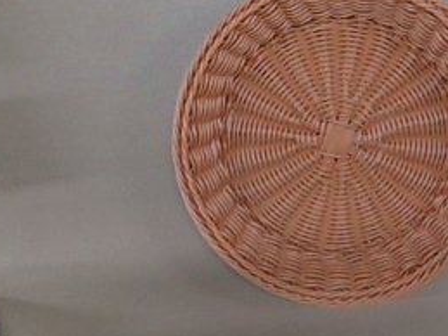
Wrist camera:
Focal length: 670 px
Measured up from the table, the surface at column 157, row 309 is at 0.000 meters.
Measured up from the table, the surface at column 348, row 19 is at 0.018 meters.
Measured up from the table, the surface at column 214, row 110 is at 0.029 meters.
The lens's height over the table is 0.642 meters.
